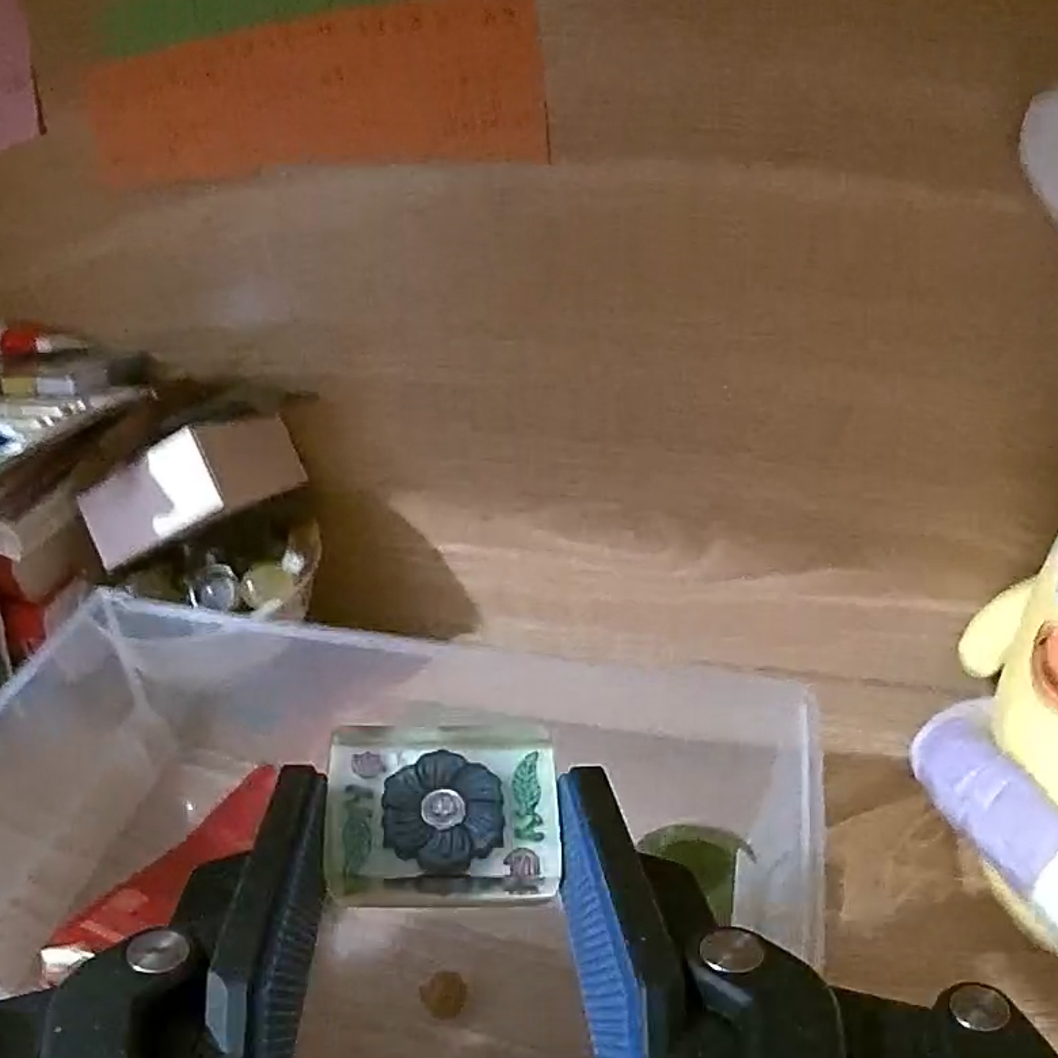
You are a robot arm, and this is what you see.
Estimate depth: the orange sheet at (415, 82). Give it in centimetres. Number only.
26.6
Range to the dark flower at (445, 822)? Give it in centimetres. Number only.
11.7
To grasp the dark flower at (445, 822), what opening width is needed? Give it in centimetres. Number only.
1.8
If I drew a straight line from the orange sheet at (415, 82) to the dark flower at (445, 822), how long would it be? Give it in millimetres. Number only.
263
